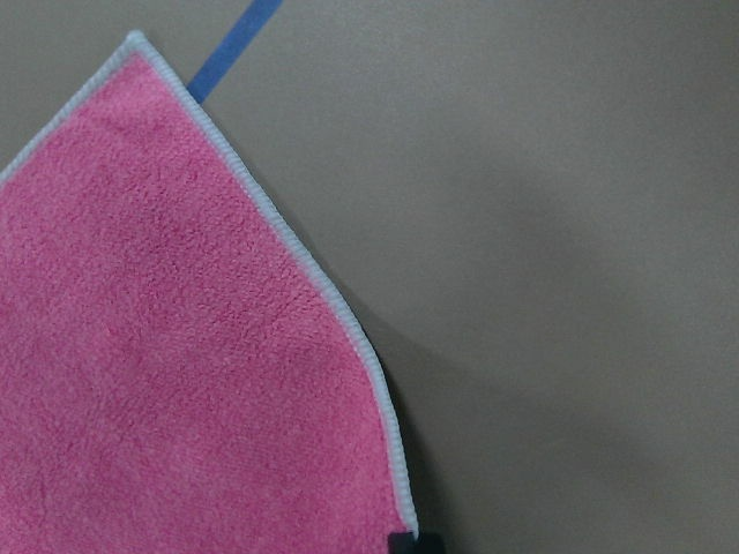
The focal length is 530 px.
Query: Please verify whether the lens is less than 40 cm from point column 66, row 449. Return a boolean.
Result: True
Query: Say which is more distant from the camera: point column 689, row 52 or point column 225, row 444. Answer in a sentence.
Result: Of the pair point column 689, row 52 and point column 225, row 444, the one farther out is point column 225, row 444.
Query: Please tell me the depth of point column 394, row 316 as seen from the camera. Answer in a sentence.
Result: Point column 394, row 316 appears at a camera distance of 20.1 cm.
Query: Camera distance of point column 359, row 491? Answer in a sentence.
Result: The estimated depth of point column 359, row 491 from the camera is 19.7 cm.
Query: Is point column 263, row 255 less than 29 cm away from where the picture was taken? Return a boolean.
Result: True
Query: In three-dimensional space, how far apart are point column 263, row 255 and point column 66, row 449? Answer in a sentence.
Result: In the real scene, point column 263, row 255 and point column 66, row 449 are separated by 12.8 cm, point to point.
Query: Is point column 119, row 142 less than 13 cm from the camera? Return a boolean.
Result: False
